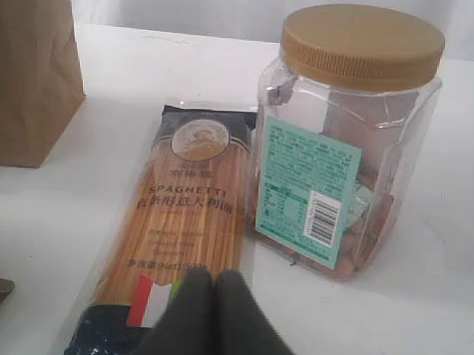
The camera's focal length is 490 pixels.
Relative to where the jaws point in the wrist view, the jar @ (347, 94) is 1.9 cm up.
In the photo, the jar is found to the right of the gripper.
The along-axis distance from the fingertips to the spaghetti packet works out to 21.2 cm.
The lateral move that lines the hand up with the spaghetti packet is 1.9 cm left.
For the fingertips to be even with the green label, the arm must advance 18.9 cm.
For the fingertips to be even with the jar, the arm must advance 16.8 cm.
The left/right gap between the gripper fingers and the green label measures 6.3 cm right.
